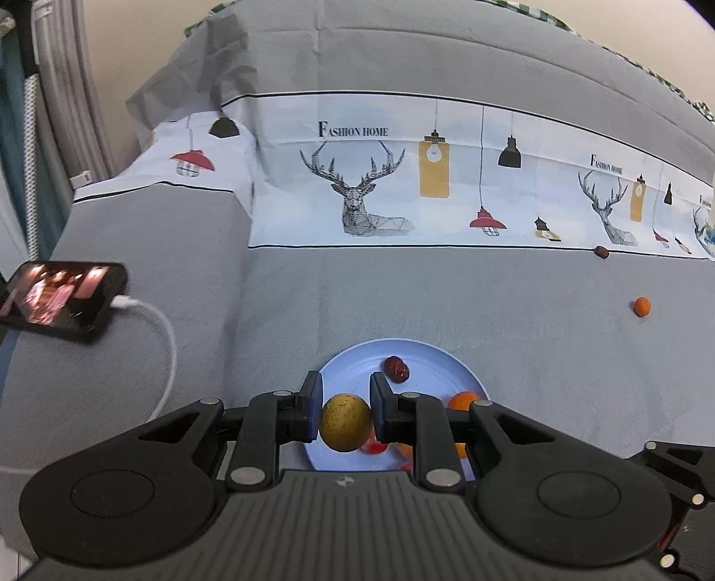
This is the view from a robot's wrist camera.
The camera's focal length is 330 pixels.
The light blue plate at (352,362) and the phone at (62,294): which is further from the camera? The farther one is the light blue plate.
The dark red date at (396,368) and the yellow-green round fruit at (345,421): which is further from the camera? The farther one is the dark red date.
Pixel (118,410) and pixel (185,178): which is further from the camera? The farther one is pixel (185,178).
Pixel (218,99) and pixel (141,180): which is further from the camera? The farther one is pixel (218,99).
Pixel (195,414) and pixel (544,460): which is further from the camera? The farther one is pixel (195,414).
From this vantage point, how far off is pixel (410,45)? I'd estimate 45.6 cm.
